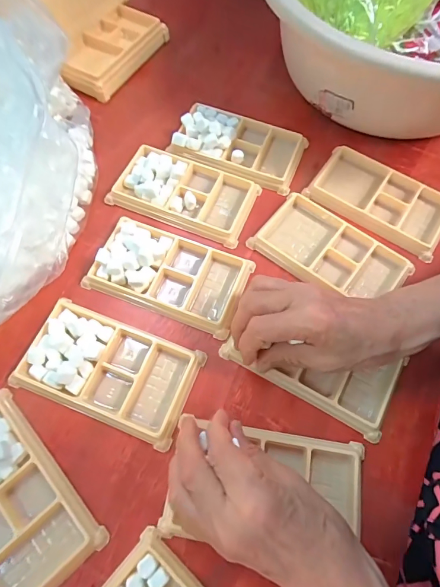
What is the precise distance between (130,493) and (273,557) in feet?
0.370

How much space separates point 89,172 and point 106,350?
190 millimetres

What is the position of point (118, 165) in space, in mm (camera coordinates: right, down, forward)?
(-109, -138, 404)

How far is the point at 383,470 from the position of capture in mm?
284

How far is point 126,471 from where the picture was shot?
277 millimetres

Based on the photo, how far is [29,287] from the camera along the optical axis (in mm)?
310

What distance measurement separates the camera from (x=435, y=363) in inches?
12.41

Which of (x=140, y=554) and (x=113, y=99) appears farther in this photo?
(x=113, y=99)

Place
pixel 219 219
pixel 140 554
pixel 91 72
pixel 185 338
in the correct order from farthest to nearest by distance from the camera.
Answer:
pixel 91 72
pixel 219 219
pixel 185 338
pixel 140 554

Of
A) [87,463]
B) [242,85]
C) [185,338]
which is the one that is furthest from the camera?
[242,85]

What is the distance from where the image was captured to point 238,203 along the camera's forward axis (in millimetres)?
391

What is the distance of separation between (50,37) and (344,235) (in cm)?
34.8

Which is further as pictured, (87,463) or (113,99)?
(113,99)

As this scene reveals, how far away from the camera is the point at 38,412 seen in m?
0.291

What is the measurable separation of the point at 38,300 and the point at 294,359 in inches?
8.87

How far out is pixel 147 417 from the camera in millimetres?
292

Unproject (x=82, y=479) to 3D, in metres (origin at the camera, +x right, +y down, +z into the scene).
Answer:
(-0.100, 0.136, 0.275)

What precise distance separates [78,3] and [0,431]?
0.500 meters

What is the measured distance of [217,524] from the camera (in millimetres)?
211

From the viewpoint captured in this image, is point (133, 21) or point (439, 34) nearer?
point (439, 34)

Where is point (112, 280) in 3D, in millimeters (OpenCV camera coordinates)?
(-95, -12, 332)

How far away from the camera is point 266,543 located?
206mm

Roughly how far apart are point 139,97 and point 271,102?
0.534ft
